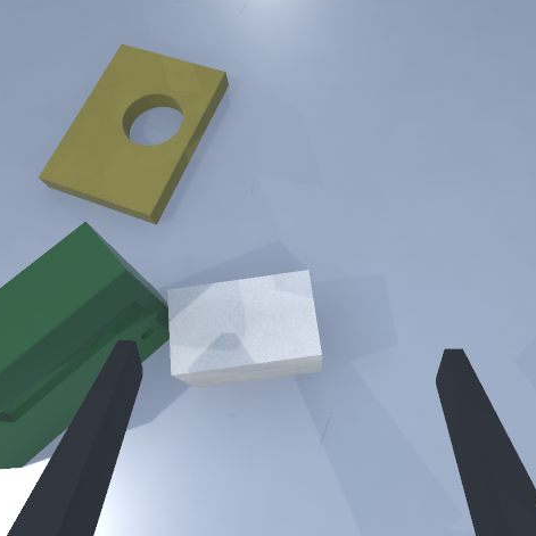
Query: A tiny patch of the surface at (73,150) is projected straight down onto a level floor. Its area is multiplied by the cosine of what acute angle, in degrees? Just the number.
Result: 0
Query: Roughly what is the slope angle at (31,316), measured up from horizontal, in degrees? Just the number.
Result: 0
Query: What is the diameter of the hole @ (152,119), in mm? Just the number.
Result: 34
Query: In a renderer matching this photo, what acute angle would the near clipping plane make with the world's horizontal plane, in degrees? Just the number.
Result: 21
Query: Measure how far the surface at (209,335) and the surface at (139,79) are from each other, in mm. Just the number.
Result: 170
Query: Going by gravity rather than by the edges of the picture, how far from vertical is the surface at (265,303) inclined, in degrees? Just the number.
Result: 90
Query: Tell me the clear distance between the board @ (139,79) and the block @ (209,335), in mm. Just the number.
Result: 56
